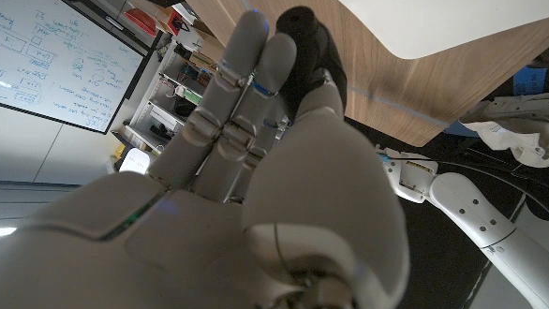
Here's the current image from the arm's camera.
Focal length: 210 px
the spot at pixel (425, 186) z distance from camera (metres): 0.40
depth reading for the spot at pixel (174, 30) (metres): 1.12
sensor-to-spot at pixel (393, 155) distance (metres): 0.42
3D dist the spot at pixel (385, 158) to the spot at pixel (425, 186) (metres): 0.09
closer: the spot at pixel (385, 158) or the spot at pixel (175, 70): spot at pixel (385, 158)
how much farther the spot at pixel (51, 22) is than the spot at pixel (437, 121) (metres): 0.92
